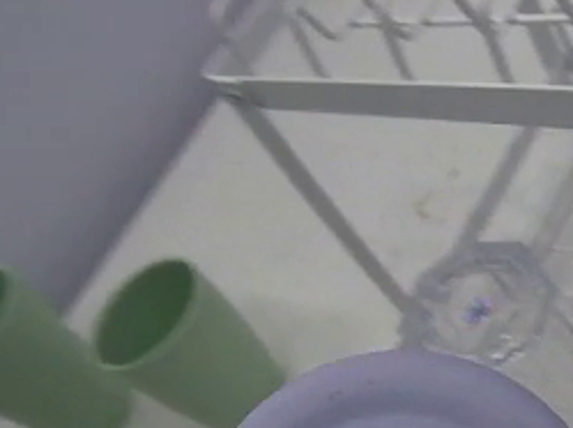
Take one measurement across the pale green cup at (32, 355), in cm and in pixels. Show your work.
True size ≈ 7.5 cm
Opposite edges: (5, 414), (55, 308)
Size in pixels = √((55 - 5)² + (414 - 308)²) = 117 px
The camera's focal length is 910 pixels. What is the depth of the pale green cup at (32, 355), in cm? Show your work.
Depth = focal length · true size / size in pixels = 910 · 7.5 / 117 = 58.3 cm
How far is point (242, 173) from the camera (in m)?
0.753
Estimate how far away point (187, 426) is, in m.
0.607
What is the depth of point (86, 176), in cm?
79.3
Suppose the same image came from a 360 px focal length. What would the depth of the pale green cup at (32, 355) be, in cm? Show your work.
Depth = focal length · true size / size in pixels = 360 · 7.5 / 117 = 23.1 cm
